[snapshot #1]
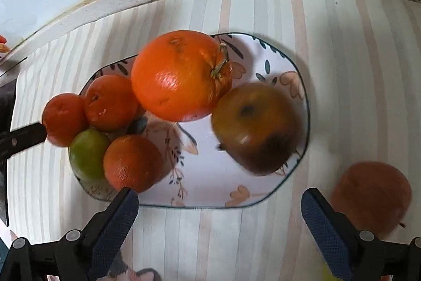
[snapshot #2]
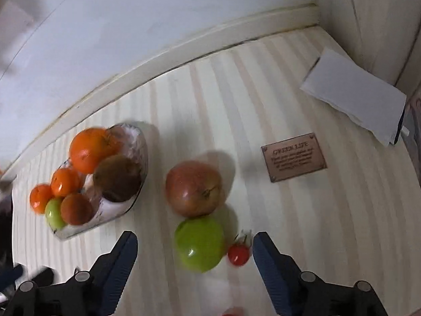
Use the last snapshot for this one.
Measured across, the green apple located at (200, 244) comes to 5.3 cm.
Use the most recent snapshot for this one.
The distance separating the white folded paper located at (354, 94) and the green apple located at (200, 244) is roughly 27.3 cm.
